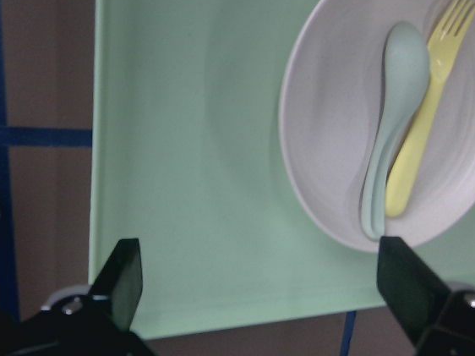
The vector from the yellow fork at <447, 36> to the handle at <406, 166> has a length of 4 in.
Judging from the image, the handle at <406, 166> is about 4 in long.
